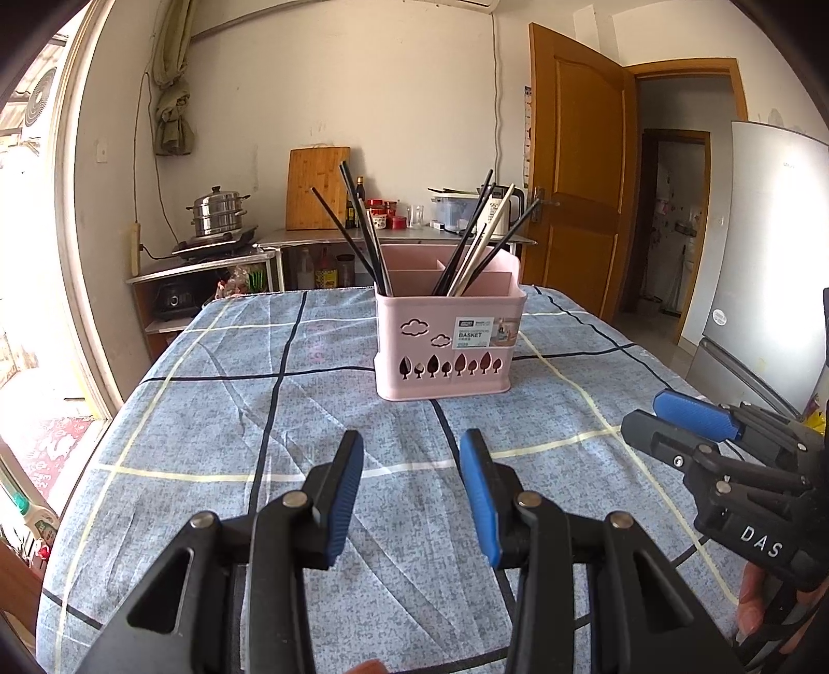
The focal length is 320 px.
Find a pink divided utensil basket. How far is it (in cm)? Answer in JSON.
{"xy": [439, 347], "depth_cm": 30.6}
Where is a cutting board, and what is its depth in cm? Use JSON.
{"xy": [312, 167], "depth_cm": 133.2}
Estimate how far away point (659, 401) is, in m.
0.147
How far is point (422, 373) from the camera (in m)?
0.320
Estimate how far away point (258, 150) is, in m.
1.253
